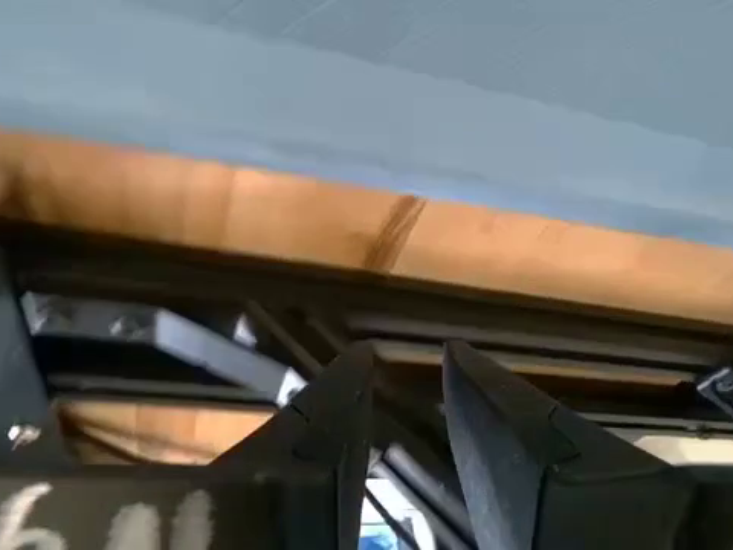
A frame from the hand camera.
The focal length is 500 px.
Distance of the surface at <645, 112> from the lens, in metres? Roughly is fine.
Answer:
~0.13 metres
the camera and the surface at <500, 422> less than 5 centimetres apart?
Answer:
no
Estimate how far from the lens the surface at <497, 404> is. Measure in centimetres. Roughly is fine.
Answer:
~7 centimetres
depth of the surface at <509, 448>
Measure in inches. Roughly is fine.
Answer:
~3 inches
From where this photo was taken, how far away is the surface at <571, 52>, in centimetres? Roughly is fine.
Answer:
~12 centimetres
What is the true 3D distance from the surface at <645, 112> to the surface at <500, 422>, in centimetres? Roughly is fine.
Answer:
~11 centimetres
